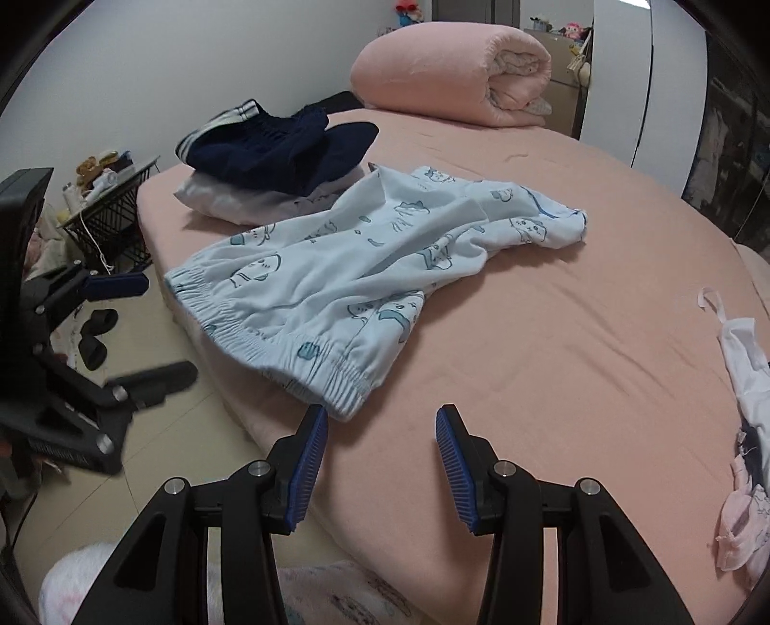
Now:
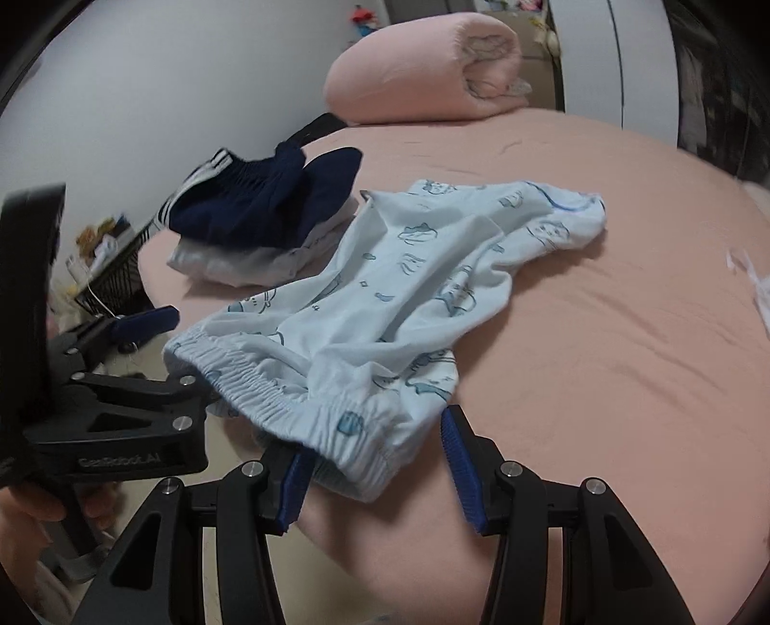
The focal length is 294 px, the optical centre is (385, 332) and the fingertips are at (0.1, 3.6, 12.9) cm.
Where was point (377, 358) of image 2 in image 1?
[359, 290]
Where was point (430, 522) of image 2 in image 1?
[386, 440]
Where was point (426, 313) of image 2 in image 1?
[406, 263]
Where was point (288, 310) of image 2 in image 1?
[286, 242]
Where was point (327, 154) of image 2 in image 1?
[348, 123]
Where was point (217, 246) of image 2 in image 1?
[228, 184]
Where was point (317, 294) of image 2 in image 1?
[313, 232]
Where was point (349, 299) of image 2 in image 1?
[344, 240]
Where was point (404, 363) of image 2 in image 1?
[380, 293]
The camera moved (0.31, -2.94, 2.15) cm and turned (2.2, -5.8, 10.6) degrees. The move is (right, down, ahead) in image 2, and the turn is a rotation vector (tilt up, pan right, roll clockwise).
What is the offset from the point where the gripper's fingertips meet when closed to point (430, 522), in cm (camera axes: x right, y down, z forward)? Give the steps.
Match in image 1: (386, 440)
Lens distortion: too large to triangulate
Depth ~ 11.2 cm
Right of the camera ~ 2.1 cm
Down from the camera ~ 8.7 cm
Offset = (right, down, depth) - fingertips = (2.1, 8.7, 11.2) - (0.1, 3.6, 12.9) = (2.0, 5.1, -1.7) cm
Between the fingers? no
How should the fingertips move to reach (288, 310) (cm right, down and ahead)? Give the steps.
Match in image 1: (286, 242)
Lens distortion: too large to triangulate
Depth ~ 17.7 cm
Right of the camera ~ -6.0 cm
Down from the camera ~ -1.4 cm
Offset = (right, down, depth) - fingertips = (-6.0, -1.4, 17.7) - (0.1, 3.6, 12.9) = (-6.1, -5.0, 4.8) cm
Between the fingers? no
